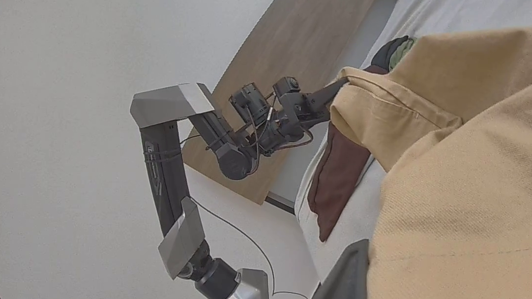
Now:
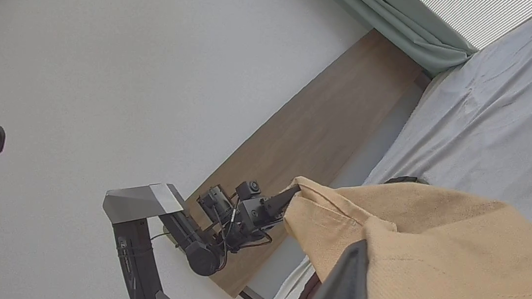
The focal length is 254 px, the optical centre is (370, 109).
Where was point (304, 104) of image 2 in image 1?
[287, 3]
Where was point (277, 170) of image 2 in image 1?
[274, 73]
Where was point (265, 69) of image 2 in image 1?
out of view
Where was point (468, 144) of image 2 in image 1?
out of view
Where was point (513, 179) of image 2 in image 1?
[501, 0]
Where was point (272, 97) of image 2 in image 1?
[255, 5]
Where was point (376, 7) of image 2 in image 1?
out of view
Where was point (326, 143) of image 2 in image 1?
[318, 36]
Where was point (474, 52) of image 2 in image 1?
out of view
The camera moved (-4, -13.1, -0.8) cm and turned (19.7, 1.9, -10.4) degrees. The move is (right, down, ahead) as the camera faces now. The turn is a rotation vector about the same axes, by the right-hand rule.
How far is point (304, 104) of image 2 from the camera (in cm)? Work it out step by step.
Match in image 1: (287, 3)
Lens distortion: too large to triangulate
Depth by eye ≈ 116.4 cm
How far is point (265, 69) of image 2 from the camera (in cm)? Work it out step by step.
Match in image 1: out of view, so can't triangulate
Depth by eye ≈ 120.7 cm
